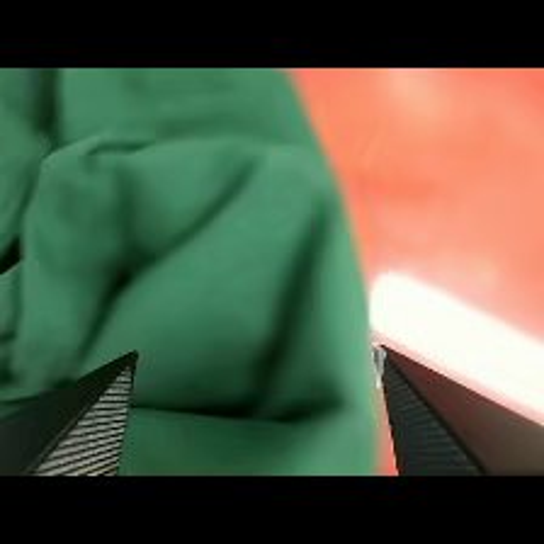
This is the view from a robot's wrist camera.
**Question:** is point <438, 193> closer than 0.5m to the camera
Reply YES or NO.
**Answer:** YES.

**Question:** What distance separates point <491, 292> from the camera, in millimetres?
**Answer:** I'd estimate 307mm.

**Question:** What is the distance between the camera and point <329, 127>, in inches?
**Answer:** I'd say 12.1in.

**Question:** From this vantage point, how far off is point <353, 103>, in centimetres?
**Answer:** Point <353, 103> sits about 31.1cm away.

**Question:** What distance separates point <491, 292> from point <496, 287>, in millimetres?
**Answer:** 4mm

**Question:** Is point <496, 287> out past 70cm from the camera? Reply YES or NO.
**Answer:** NO.

